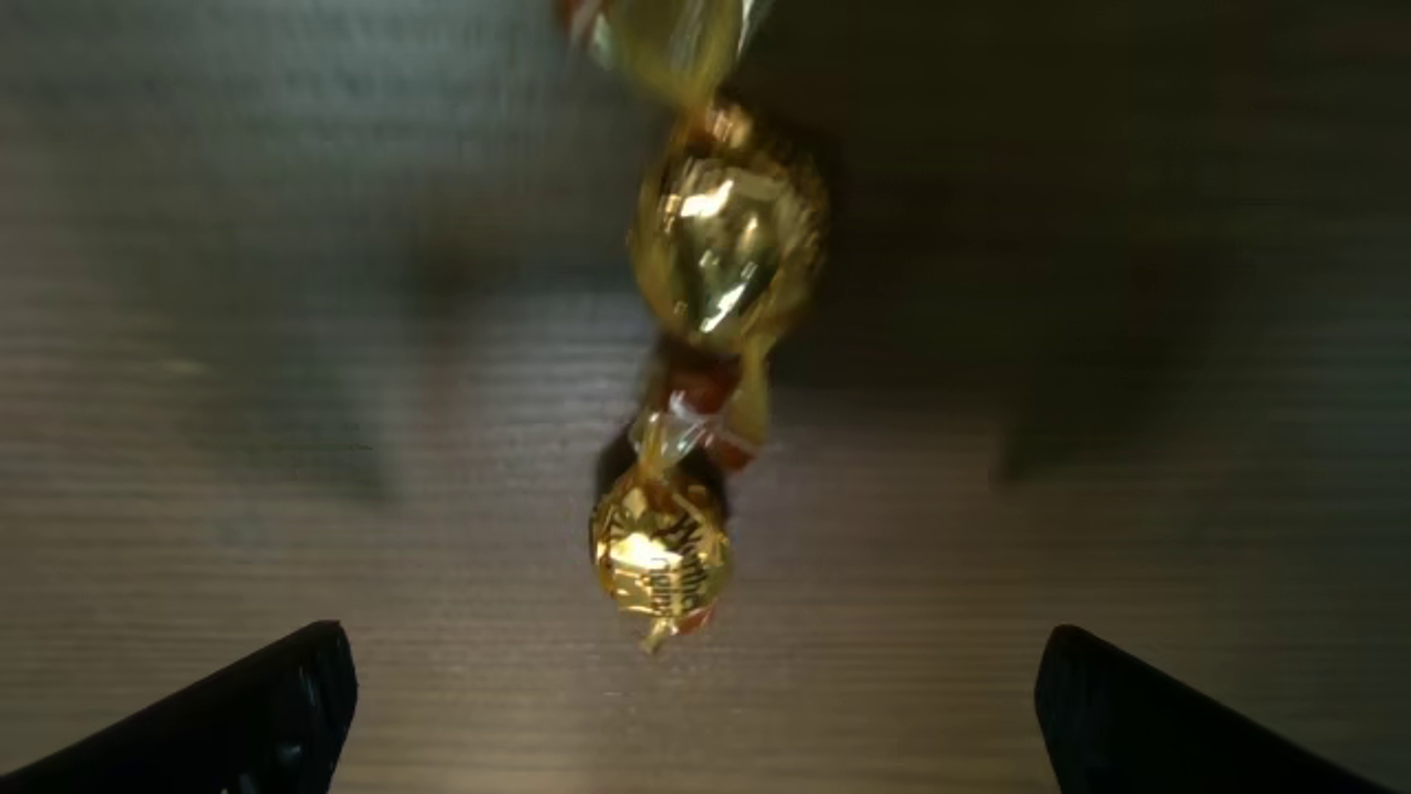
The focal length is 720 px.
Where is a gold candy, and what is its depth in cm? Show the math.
Location: (733, 201)
Edge pixels: (674, 333), (782, 143)
Span in pixels = sqrt((782 - 674)^2 + (333 - 143)^2) = 219 px
Physical span: about 2.5 cm
Distance = focal length * physical span / span in pixels = 720 * 2.5 / 219 = 8.2 cm
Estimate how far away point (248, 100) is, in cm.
8.1
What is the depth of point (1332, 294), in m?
0.10
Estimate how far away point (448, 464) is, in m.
0.11
